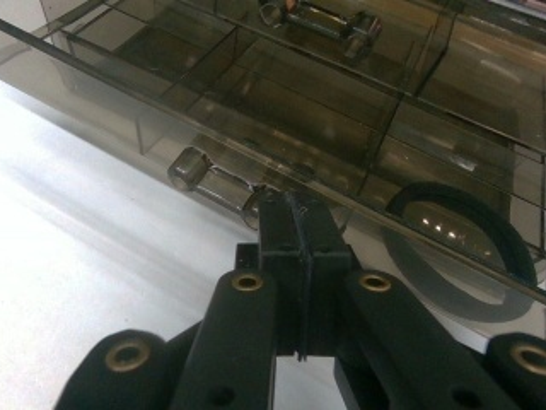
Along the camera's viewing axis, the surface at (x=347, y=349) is 74 millimeters out.
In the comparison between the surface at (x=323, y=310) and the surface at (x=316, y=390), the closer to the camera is the surface at (x=323, y=310).
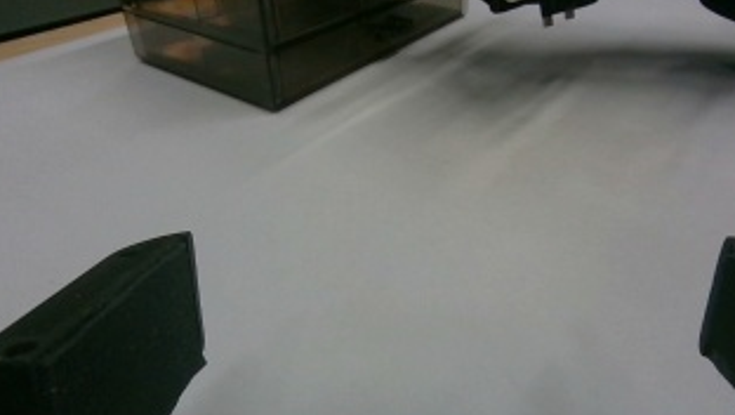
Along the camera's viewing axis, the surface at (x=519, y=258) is 203 millimeters out.
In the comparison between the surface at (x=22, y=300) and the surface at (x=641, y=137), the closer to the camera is the surface at (x=22, y=300).
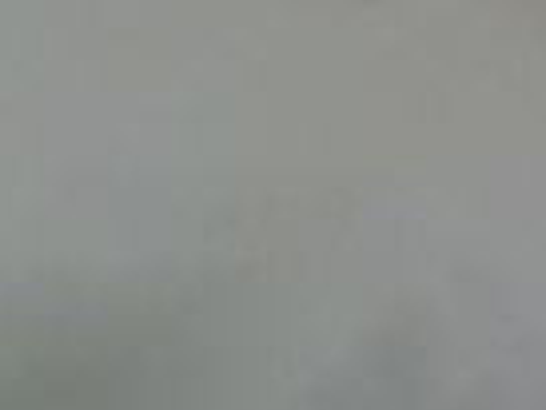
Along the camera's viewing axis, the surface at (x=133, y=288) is 158 millimeters out.
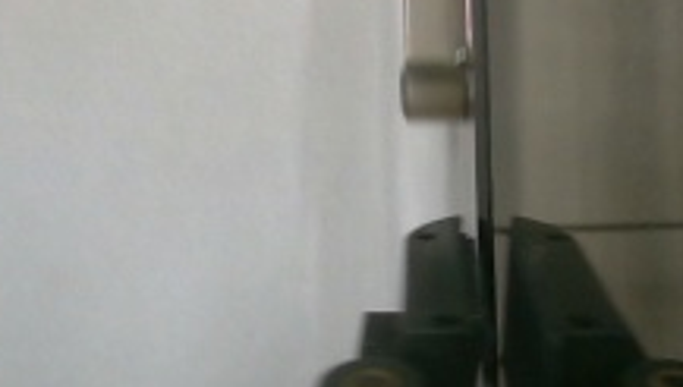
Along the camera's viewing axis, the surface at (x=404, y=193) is 151 millimeters out.
